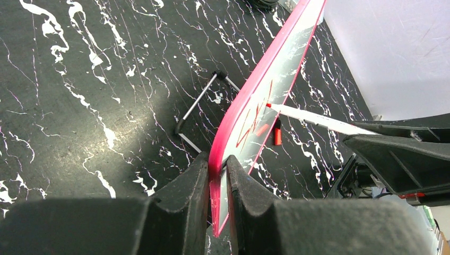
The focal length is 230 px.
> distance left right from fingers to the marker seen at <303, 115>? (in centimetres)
Approximately 7.7 centimetres to the right.
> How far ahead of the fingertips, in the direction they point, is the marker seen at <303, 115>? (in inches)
Around 2.3 inches to go.
